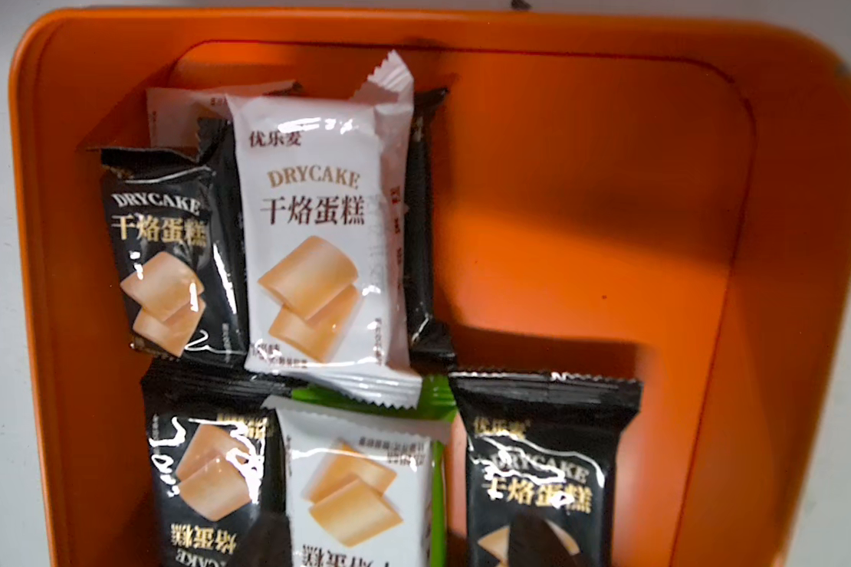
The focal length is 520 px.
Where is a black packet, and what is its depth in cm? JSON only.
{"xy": [211, 429], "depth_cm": 16.2}
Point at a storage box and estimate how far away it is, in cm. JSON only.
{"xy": [655, 154], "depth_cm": 14.2}
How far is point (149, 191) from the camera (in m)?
0.148
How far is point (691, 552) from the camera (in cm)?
14.5
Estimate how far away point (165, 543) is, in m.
0.173
